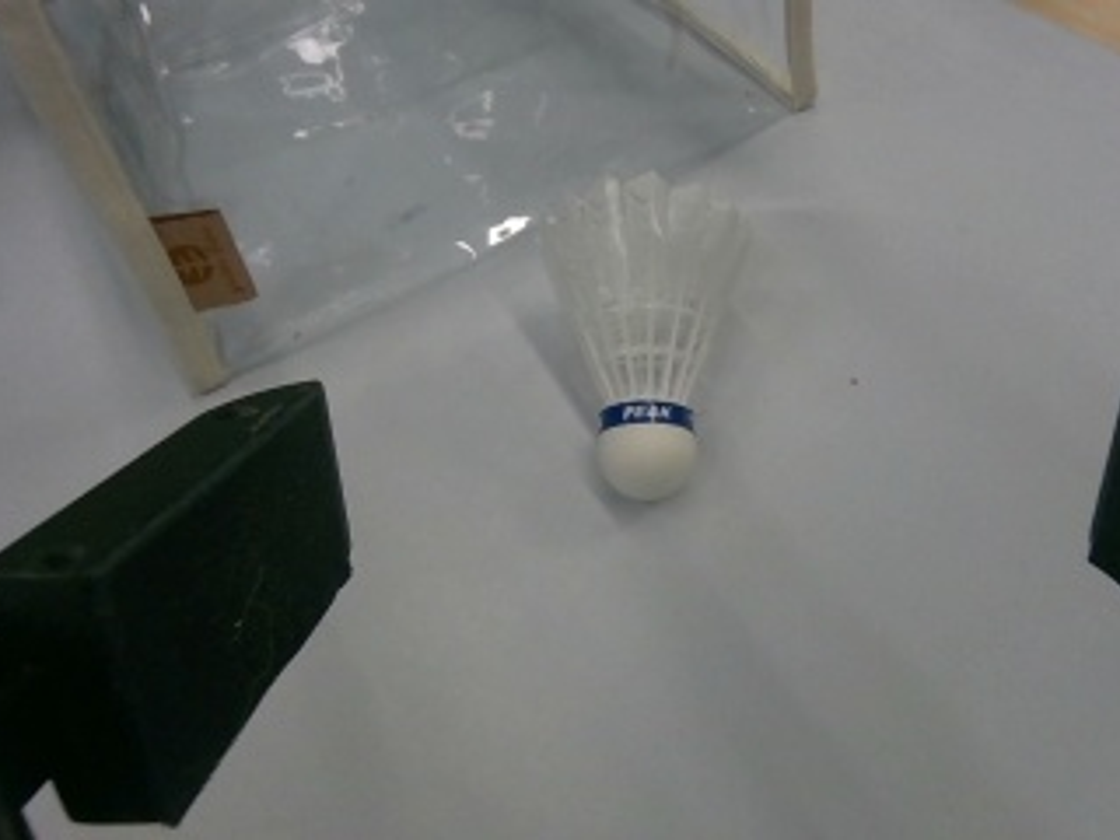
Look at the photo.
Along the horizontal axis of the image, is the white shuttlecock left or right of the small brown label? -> right
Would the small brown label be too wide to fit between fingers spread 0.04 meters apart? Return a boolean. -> false
